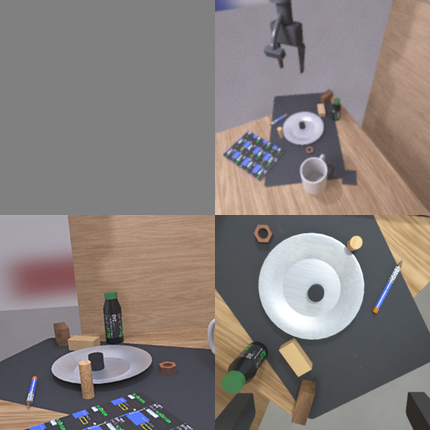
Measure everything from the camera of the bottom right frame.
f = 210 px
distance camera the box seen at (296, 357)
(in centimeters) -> 38.7 centimeters.
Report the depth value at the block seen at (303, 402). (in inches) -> 15.6 inches.
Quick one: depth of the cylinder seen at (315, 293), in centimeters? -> 35.1 centimeters.
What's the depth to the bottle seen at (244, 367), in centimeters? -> 32.3 centimeters.
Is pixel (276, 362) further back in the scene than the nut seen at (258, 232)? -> Yes.
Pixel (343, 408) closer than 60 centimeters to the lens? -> No.
